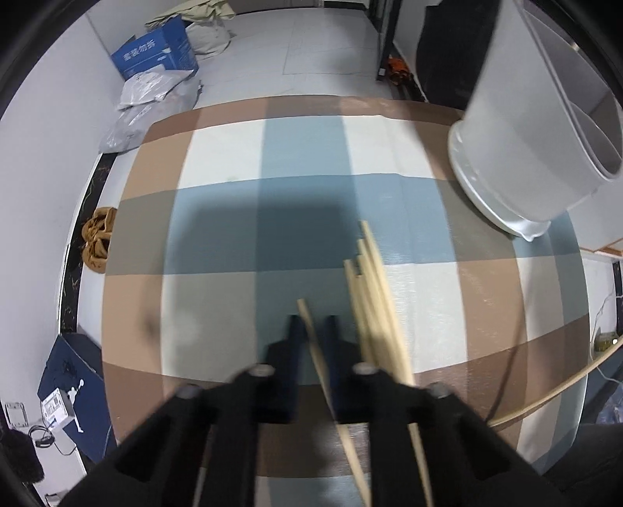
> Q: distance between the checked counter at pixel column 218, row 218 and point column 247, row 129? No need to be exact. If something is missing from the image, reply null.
about 77 millimeters
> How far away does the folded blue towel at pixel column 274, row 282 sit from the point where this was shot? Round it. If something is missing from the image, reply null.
null
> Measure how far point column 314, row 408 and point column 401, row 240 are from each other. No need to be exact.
about 104 millimeters
